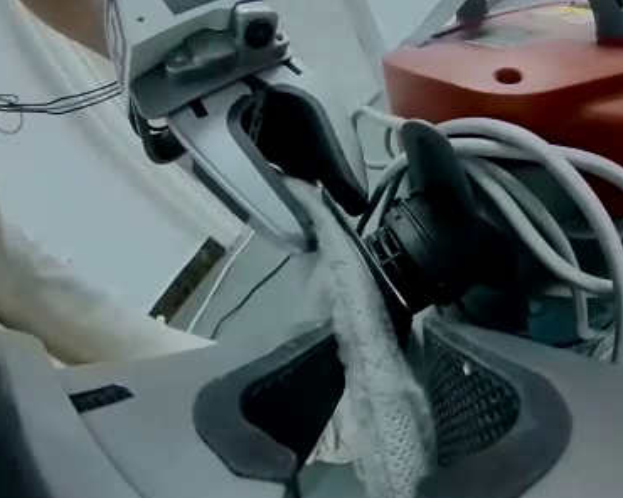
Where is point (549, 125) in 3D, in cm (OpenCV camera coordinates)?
(9.3, -4.7, 6.4)

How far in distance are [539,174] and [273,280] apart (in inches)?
30.76

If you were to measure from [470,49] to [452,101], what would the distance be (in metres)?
0.046

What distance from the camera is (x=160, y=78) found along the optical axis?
4.35 inches

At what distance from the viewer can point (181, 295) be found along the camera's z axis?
1058 millimetres

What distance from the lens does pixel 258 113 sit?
0.482 feet

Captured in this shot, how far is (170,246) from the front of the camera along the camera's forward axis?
0.975 m

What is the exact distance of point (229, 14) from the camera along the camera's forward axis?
0.340 feet

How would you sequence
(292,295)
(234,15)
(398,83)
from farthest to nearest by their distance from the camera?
(292,295), (398,83), (234,15)

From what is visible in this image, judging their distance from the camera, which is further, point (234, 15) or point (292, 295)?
point (292, 295)

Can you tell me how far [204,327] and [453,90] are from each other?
3.249 ft

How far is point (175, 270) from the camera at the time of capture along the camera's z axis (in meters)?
1.021

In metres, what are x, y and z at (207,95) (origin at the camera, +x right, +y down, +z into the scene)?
(-0.060, -0.079, 0.123)

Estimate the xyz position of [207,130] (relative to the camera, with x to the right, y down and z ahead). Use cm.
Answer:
(-5.5, -5.7, 12.1)

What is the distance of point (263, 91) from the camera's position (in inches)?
5.37

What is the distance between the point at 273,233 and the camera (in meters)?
0.125

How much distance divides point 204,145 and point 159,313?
1.132 metres

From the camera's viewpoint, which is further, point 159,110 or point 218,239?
point 218,239

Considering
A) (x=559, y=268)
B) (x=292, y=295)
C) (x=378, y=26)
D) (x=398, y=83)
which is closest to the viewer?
(x=559, y=268)

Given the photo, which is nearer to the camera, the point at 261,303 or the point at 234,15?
the point at 234,15

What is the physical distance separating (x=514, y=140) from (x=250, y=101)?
5.36 inches

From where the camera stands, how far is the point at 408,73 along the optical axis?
0.117 metres

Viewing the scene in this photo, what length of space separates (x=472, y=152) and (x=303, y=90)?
0.358 feet
